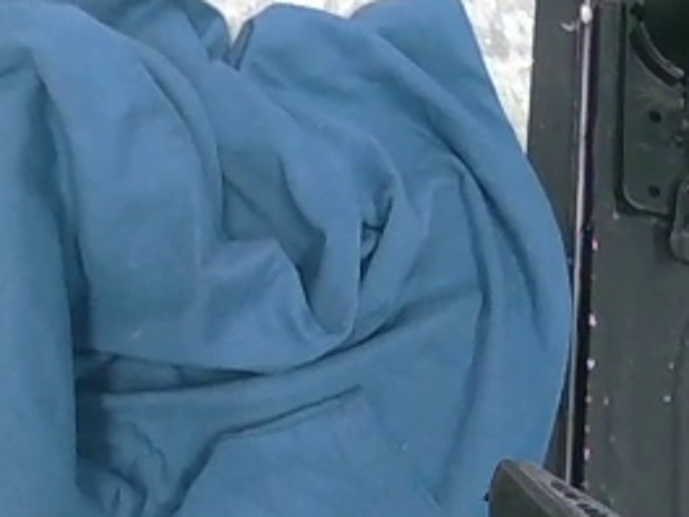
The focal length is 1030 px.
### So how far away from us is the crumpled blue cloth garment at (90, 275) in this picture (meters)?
It's about 0.383 m away.

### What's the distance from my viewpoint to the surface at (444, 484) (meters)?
It's roughly 0.426 m from the lens.

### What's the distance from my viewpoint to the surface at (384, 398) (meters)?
Estimated at 0.437 m.

